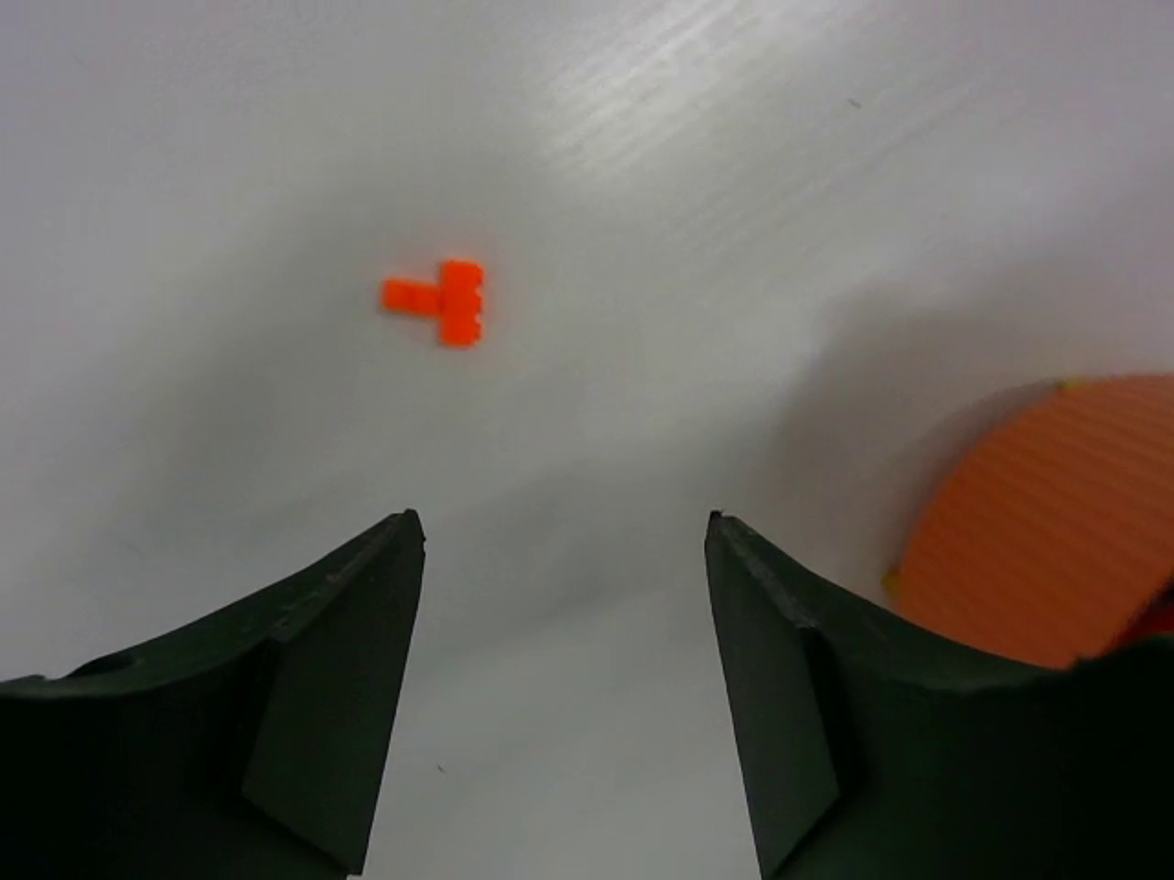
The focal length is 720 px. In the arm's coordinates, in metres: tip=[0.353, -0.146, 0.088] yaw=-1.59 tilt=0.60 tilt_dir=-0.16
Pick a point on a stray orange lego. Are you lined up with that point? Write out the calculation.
Stray orange lego: at (450, 301)
Going straight down, the gripper lands at: (546, 431)
Gap right in the picture ≈ -0.027 m
Gap up in the picture ≈ 0.041 m
Picture right, in the arm's axes = (cos(yaw), sin(yaw)) = (cos(-1.59), sin(-1.59)) = (-0.019, -1.000)
Picture up, in the arm's axes = (-sin(yaw), cos(yaw)) = (1.000, -0.019)
Move = gap right × picture right + gap up × picture up = -0.027 × (-0.019, -1.000) + 0.041 × (1.000, -0.019) = (0.042, 0.026) m
New position = tip + move = (0.353, -0.146) + (0.042, 0.026) = (0.395, -0.120) m
Length of the move = √(0.042² + 0.026²) = 0.049 m
Lined up (within 0.02 m)? 0.049 ≥ 0.02, so no
